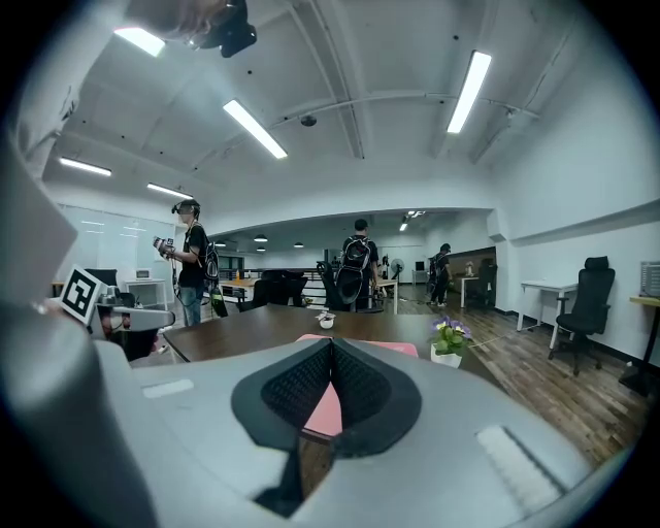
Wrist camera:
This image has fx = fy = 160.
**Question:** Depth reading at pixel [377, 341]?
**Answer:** 0.56 m.

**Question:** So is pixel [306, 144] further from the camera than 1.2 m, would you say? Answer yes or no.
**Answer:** Yes.

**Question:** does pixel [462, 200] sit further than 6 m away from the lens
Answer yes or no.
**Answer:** No.

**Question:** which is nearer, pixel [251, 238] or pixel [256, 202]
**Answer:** Pixel [256, 202].

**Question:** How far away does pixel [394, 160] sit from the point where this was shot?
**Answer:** 2.71 m.

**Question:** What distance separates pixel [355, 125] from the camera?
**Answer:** 2.05 m.

